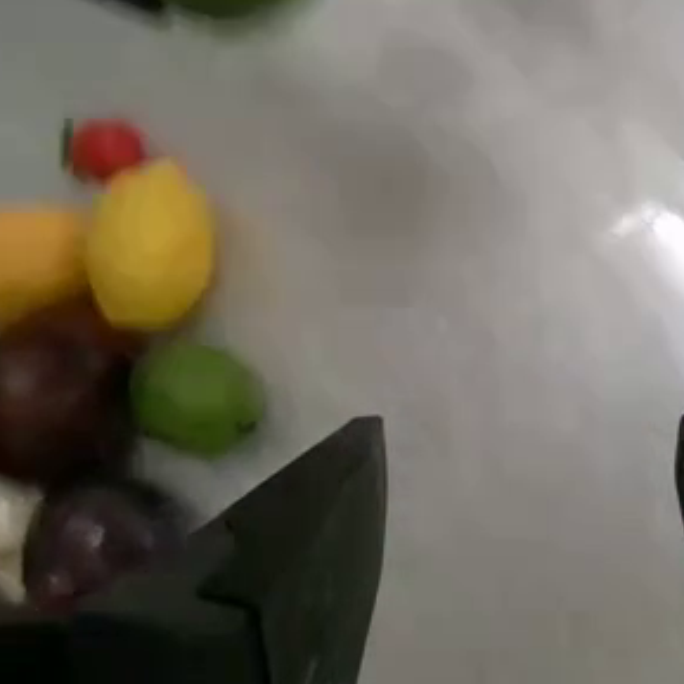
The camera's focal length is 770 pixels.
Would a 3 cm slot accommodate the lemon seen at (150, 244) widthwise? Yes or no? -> No.
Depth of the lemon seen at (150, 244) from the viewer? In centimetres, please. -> About 30.4 cm from the camera.
